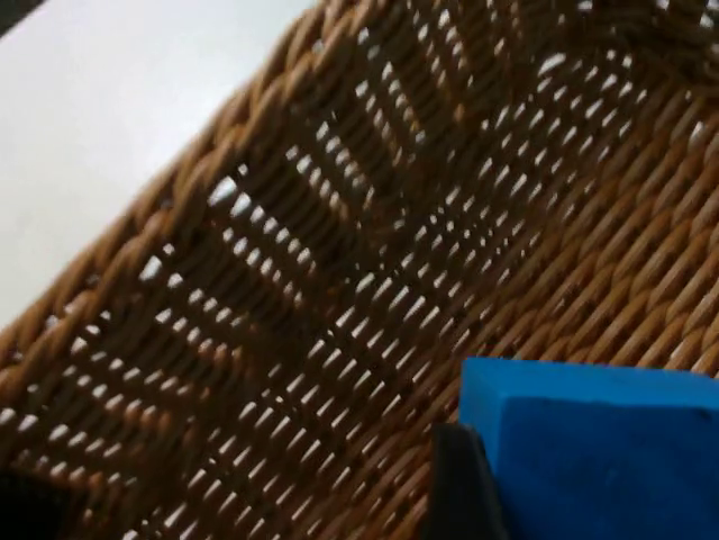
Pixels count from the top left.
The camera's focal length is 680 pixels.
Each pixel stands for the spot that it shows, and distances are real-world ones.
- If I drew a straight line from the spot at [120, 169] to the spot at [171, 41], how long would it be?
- Approx. 10.8 centimeters
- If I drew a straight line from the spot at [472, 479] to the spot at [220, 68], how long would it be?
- Approx. 41.5 centimeters
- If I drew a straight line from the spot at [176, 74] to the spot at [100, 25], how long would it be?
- Approx. 8.7 centimeters
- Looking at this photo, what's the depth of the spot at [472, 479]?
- Approx. 9.6 centimeters
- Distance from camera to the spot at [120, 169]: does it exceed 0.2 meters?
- Yes
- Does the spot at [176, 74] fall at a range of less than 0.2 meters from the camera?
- No
